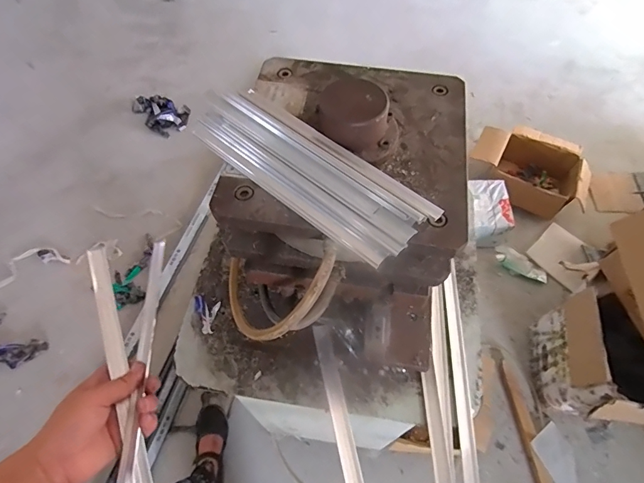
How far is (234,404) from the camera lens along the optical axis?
131.4 centimetres

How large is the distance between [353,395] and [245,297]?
0.633 ft

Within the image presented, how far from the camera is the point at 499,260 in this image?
158.4 cm

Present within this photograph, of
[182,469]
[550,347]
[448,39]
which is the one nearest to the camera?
[182,469]

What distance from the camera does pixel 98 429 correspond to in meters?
0.39

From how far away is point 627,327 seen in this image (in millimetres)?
1266

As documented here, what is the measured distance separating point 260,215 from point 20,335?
160.4 centimetres

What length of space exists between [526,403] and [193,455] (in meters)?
1.06

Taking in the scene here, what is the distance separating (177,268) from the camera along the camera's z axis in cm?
157.7

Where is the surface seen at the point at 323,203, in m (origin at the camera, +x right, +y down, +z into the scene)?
(0.001, -0.032, 0.347)

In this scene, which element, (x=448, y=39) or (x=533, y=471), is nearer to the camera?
(x=533, y=471)

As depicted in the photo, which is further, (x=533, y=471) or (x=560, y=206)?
(x=560, y=206)

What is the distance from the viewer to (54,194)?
72.22 inches

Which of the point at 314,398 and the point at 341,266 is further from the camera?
the point at 314,398

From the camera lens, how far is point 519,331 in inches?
62.95

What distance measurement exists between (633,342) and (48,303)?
200.3 centimetres

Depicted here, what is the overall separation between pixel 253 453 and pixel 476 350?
99.9 centimetres

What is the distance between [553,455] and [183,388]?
46.57 inches

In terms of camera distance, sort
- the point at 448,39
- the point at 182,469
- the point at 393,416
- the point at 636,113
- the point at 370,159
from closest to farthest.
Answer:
the point at 370,159 < the point at 393,416 < the point at 182,469 < the point at 636,113 < the point at 448,39

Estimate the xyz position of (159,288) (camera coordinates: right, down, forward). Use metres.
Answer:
(-0.618, 0.181, 1.555)

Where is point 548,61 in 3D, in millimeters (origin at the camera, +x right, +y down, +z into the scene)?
(1255, -998, 2256)

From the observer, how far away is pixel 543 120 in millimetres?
2016

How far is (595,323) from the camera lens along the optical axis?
1.16 metres
